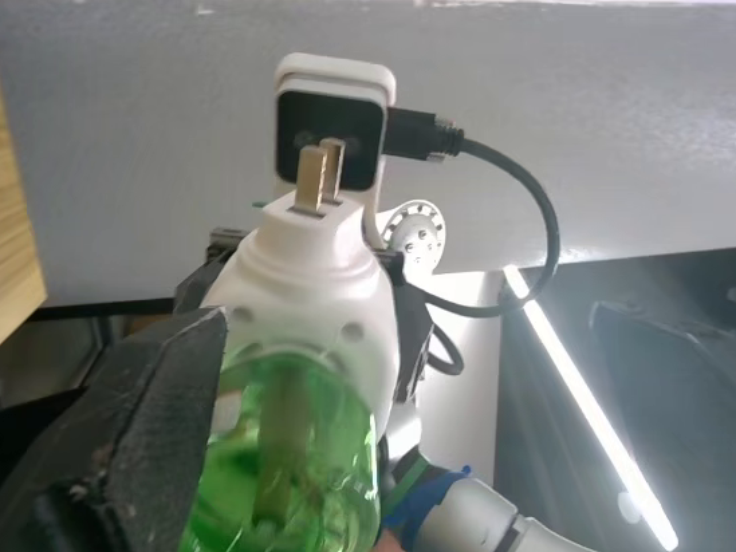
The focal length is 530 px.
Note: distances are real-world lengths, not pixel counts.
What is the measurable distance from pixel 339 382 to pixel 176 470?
0.156 feet

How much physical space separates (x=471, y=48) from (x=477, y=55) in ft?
0.04

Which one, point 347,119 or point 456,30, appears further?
point 456,30

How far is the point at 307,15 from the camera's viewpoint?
0.56m

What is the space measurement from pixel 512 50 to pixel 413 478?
536 millimetres

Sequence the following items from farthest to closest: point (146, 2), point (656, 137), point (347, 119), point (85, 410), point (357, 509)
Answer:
point (656, 137), point (146, 2), point (347, 119), point (357, 509), point (85, 410)

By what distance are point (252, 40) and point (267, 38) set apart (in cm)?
1.6

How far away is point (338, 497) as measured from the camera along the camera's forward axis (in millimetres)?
107

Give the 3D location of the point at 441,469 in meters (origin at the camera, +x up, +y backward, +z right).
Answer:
(-0.124, -0.336, 0.047)

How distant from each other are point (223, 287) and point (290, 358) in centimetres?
2.3

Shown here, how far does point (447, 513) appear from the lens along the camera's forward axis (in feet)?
1.02

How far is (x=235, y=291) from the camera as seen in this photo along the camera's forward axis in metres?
0.12

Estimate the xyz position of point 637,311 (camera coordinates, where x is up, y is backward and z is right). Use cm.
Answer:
(-0.6, -9.5, 4.9)

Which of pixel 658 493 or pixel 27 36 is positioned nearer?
pixel 658 493

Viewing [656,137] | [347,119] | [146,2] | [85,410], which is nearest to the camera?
[85,410]

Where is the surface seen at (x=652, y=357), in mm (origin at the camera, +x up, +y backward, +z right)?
(-13, -87, 47)

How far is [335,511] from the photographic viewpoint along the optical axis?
10.6cm

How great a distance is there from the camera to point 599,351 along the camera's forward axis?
101 mm

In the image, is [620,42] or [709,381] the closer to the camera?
[709,381]

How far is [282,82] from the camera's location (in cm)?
19.5

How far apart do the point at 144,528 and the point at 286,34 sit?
58.4 centimetres

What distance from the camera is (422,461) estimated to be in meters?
0.33

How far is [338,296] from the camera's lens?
119 millimetres
